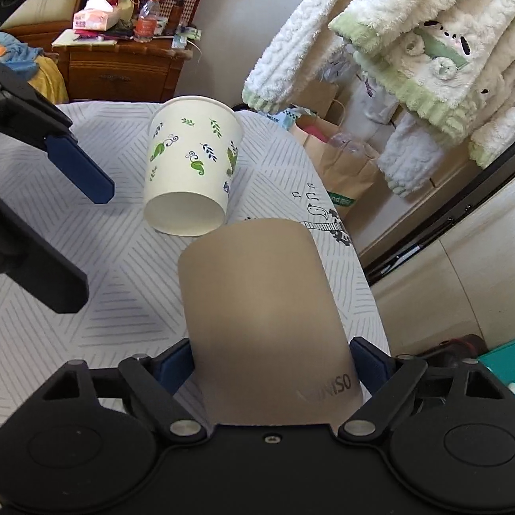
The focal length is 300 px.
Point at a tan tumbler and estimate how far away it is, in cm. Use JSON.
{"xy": [264, 313], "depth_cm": 10.6}
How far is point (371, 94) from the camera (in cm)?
89.9
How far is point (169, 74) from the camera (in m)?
0.74
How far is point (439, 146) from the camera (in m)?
0.67
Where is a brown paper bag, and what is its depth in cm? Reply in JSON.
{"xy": [343, 159], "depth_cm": 82.4}
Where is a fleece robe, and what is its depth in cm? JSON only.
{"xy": [446, 71], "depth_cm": 35.4}
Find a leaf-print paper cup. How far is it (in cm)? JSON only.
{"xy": [193, 166], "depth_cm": 15.6}
